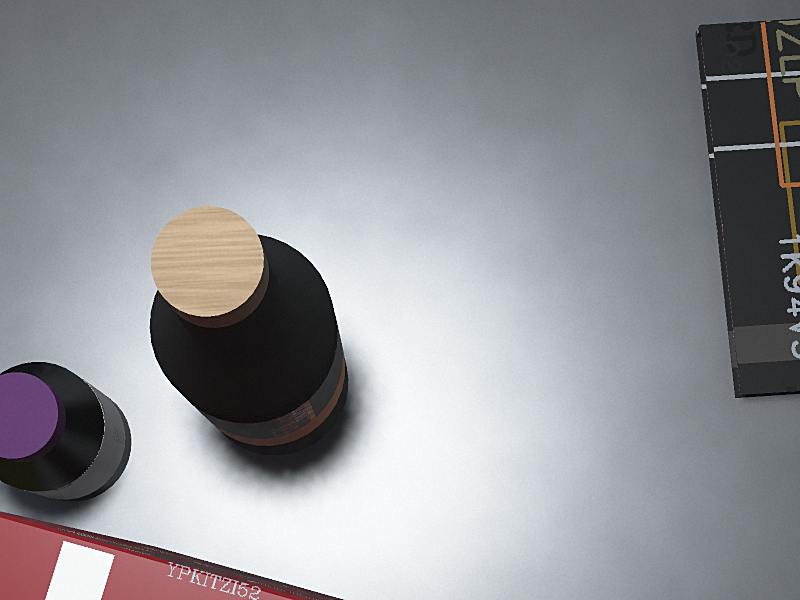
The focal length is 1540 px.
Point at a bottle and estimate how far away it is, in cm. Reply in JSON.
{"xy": [246, 332], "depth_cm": 44.0}
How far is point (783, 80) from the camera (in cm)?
64.9
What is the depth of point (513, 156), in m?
0.654
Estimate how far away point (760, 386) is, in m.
0.624
